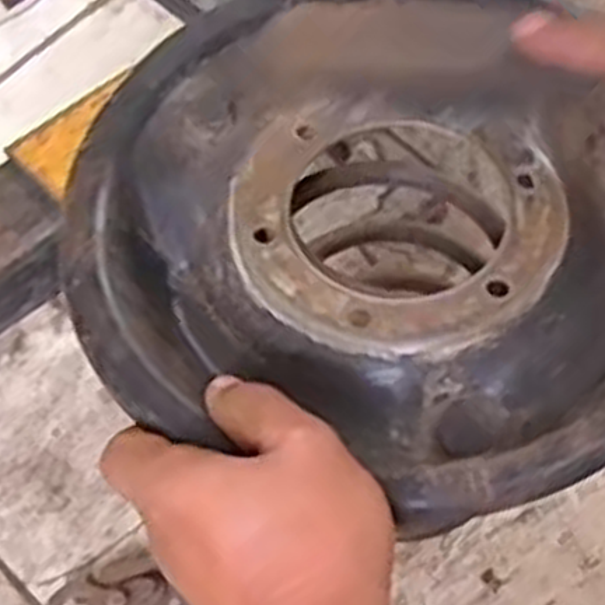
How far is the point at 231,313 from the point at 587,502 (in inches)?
13.93

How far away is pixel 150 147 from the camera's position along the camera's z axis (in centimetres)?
49.3

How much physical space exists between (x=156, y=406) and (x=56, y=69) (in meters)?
0.52

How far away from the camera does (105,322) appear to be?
44.0cm

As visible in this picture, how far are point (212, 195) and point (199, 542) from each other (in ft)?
0.55

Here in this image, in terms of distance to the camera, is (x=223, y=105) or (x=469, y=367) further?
(x=223, y=105)

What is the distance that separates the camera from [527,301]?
0.44 metres

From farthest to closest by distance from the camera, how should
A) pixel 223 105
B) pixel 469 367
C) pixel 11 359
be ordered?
pixel 11 359
pixel 223 105
pixel 469 367

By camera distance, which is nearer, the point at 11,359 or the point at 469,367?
the point at 469,367

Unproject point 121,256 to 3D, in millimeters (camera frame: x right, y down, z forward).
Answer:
(-73, -18, 460)

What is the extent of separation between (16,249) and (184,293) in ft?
0.64

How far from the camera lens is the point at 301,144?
49.4 cm

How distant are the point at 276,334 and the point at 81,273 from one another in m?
0.08

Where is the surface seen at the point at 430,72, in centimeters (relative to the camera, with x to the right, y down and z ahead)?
(5.3, -9.5, 46.0)

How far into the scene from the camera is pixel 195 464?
38.0cm

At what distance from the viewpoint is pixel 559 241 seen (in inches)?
17.85

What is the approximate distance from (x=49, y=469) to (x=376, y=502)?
433mm

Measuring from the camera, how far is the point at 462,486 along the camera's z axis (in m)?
0.39

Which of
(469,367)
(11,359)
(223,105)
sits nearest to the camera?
(469,367)

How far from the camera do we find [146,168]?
490mm

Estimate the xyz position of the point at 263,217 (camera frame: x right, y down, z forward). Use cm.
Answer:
(-1.6, -3.5, 47.1)

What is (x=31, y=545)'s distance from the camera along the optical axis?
0.74 metres
